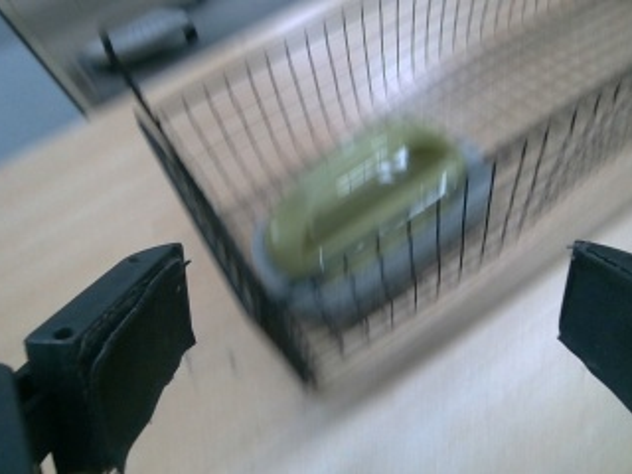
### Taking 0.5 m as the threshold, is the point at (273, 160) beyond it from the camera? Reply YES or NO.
NO.

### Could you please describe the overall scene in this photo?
A blurry view looks down on a light wooden surface, where a dark wire basket holds a rounded green and grey object. Two dark gripper fingers reach in from the left and right edges. Another greyish object lies out of focus in the background at the upper left.

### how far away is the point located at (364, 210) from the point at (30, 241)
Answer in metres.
0.261

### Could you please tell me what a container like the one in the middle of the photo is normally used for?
It is normally used for holding and storing items.

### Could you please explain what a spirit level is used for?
A spirit level is used to check whether a surface is perfectly horizontal or vertical.

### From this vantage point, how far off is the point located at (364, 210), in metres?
0.211

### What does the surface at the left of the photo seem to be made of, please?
Light-coloured wood

